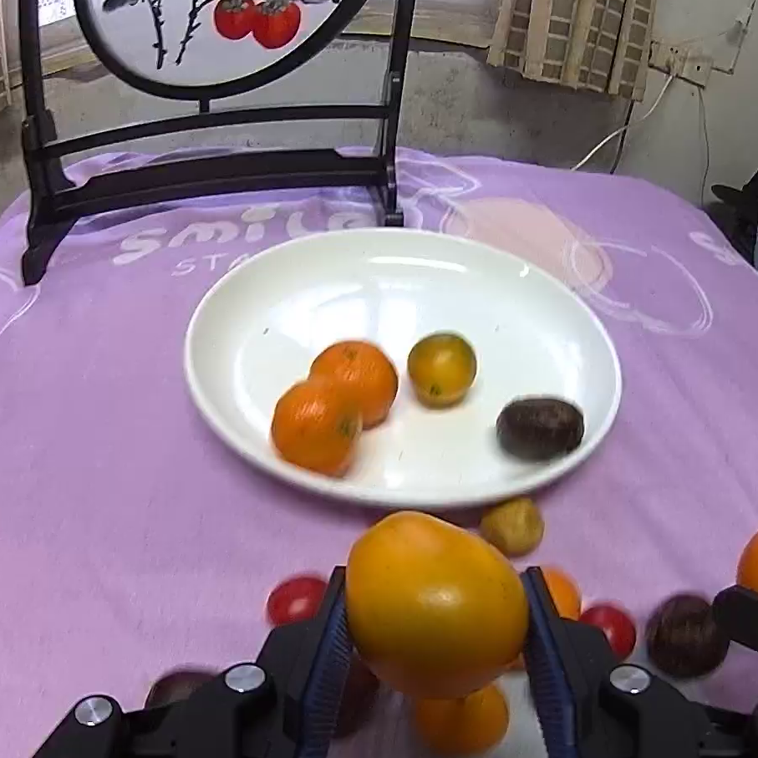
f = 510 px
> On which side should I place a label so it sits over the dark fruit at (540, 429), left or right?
right
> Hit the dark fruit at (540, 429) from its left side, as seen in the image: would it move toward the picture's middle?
no
